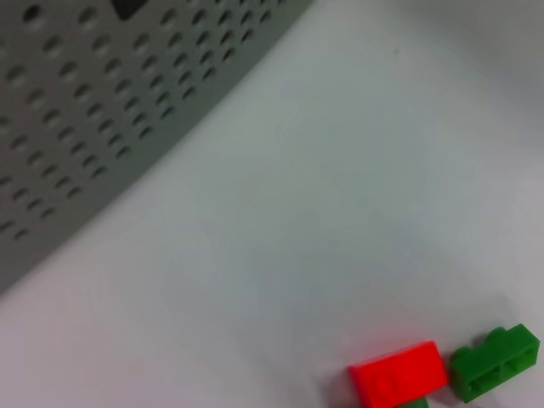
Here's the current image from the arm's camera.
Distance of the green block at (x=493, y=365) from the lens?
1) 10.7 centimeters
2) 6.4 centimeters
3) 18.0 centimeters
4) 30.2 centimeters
3
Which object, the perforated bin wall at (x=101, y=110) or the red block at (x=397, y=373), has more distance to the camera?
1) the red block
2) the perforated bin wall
1
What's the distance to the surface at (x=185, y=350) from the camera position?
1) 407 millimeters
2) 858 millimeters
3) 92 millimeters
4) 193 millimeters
4
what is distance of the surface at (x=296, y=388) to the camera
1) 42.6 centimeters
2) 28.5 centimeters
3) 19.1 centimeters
3
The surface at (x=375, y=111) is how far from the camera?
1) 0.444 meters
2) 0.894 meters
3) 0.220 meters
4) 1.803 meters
3
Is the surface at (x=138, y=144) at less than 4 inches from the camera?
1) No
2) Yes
1
